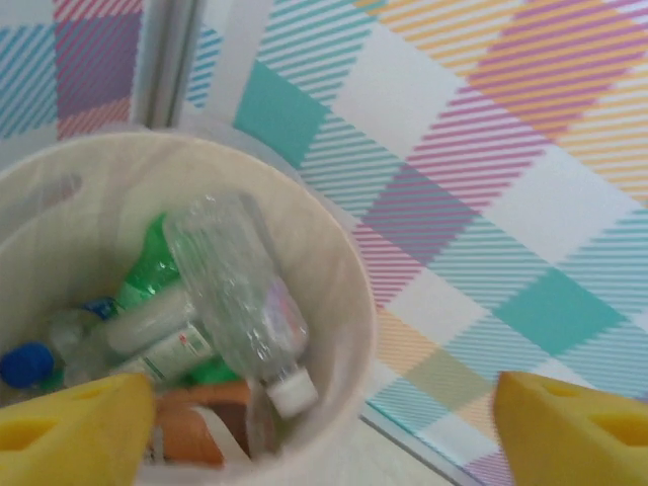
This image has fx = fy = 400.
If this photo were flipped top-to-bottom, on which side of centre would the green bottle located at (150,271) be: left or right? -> Left.
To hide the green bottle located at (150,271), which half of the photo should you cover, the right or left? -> Left.
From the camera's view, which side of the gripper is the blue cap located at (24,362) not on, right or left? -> Right.
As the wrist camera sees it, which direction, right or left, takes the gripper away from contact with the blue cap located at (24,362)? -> Right.
